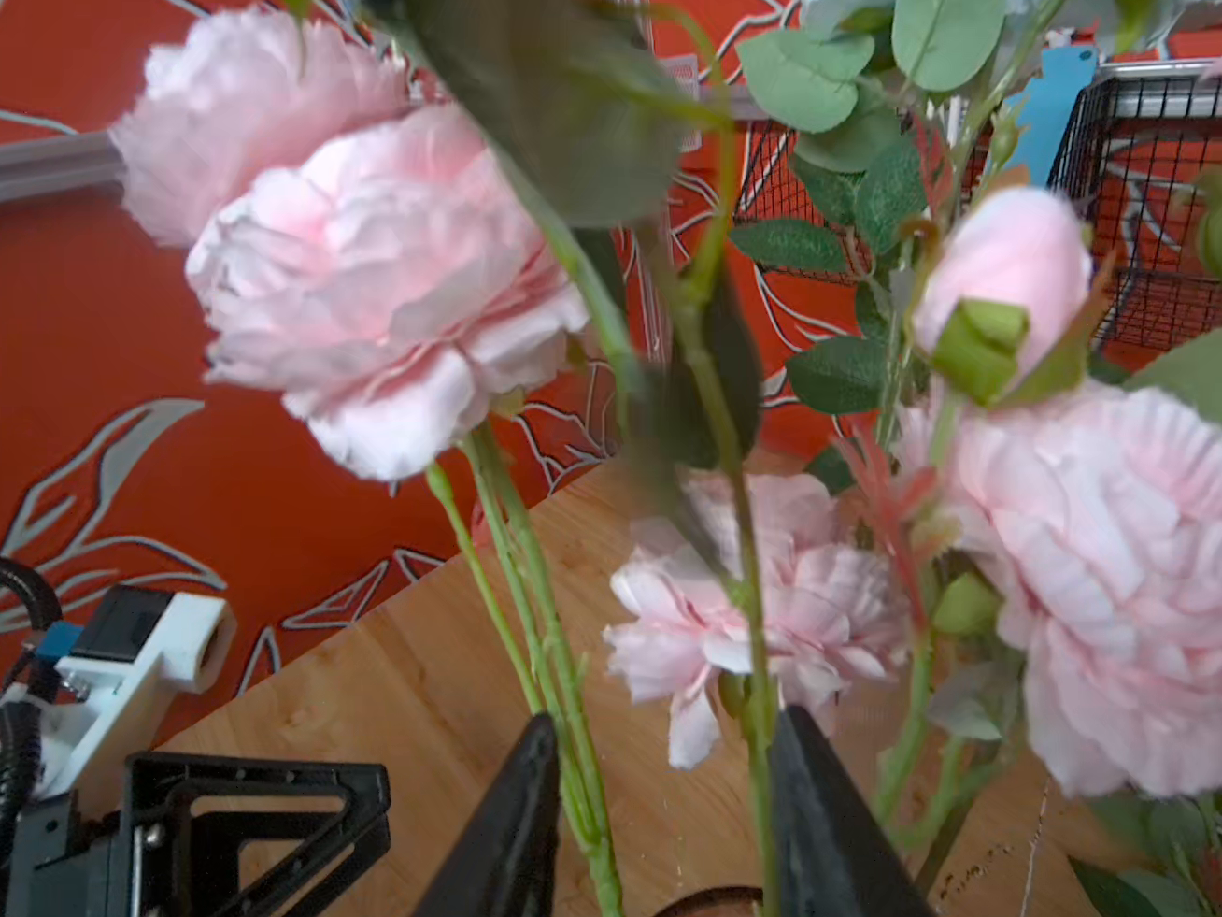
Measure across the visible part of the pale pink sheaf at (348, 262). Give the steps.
Physical size: about 5.7 cm
Endpoints: (286, 169), (462, 433)
Apparent size = sqrt((462 - 286)^2 + (433 - 169)^2) = 317 px
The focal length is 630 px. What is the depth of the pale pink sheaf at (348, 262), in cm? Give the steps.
Distance = focal length * physical size / apparent size = 630 * 5.7 / 317 = 11.3 cm
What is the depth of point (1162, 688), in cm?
9.7
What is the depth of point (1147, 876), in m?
0.354
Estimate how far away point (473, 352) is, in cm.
11.5
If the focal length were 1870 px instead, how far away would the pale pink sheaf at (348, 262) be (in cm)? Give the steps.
Distance = focal length * physical size / apparent size = 1870 * 5.7 / 317 = 33.6 cm
